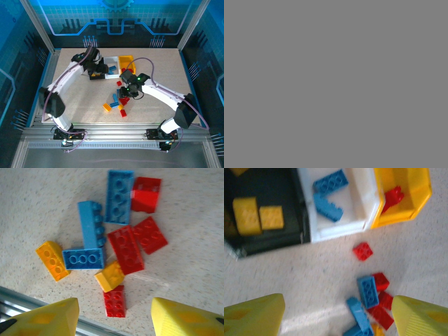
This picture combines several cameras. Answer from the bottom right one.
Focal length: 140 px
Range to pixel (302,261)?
About 0.271 meters from the camera.
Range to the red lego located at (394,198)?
About 0.281 meters from the camera.
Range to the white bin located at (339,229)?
About 0.248 meters from the camera.
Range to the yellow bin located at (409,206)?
About 0.302 meters from the camera.
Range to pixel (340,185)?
About 0.264 meters from the camera.
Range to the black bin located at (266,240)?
About 0.211 meters from the camera.
